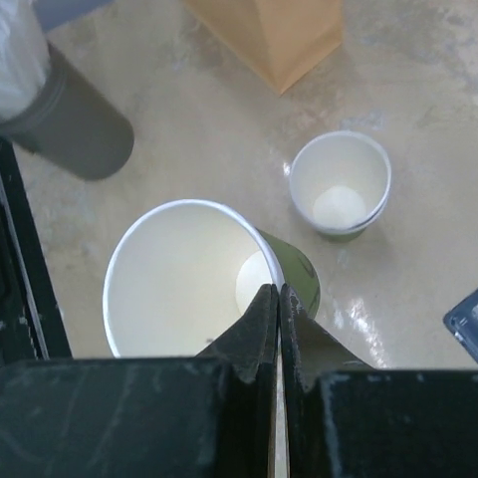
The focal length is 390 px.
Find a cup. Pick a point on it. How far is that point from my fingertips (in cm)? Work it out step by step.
Where the fingertips would meet: pixel (280, 292), depth ≈ 14.9 cm
Cup: pixel (341, 173), depth ≈ 40.0 cm
Ahead = object depth - fingertip depth = 40.0 - 14.9 = 25.1 cm
Right of the fingertips ≈ 6.0 cm
Down from the fingertips ≈ -9.1 cm
Total distance = sqrt(ahead^2 + right^2 + down^2) = sqrt(25.1^2 + 6.0^2 + (-9.1)^2) = 27.4 cm
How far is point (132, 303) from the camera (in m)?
0.184
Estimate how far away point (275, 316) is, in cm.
10.9
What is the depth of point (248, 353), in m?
0.082
